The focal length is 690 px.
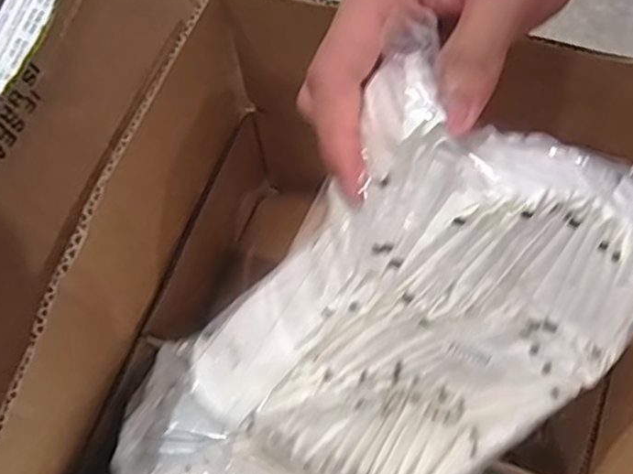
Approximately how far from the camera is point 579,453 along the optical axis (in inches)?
16.14

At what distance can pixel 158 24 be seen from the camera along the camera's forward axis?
15.28 inches

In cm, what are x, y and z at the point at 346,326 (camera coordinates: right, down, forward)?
(1.1, 3.3, 25.5)

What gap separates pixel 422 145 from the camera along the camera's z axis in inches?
8.58

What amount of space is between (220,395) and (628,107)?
248 millimetres

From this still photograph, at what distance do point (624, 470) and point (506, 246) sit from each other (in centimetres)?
19.4

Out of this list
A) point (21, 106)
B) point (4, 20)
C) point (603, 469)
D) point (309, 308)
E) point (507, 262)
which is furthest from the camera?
point (4, 20)

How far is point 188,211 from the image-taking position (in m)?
0.445

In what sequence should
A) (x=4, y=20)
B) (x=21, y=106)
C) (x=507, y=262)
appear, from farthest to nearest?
(x=4, y=20) → (x=21, y=106) → (x=507, y=262)

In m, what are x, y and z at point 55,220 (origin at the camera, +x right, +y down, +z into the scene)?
(-0.132, -0.008, 0.348)

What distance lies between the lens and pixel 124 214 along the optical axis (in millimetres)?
345

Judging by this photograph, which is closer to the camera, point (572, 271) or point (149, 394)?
point (572, 271)

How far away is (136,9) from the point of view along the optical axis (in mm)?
370

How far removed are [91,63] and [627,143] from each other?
282 millimetres

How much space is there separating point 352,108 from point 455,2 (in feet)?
0.172

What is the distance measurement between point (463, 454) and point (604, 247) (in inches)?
4.35

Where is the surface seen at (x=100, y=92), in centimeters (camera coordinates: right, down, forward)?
(-11.0, -7.3, 35.2)

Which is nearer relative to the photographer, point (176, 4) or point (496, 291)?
point (496, 291)

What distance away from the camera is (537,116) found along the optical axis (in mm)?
383

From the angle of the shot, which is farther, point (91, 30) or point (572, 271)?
point (91, 30)

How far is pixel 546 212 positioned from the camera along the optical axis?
0.735 ft

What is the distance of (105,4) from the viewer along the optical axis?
0.345 m

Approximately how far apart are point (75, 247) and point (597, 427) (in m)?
0.303
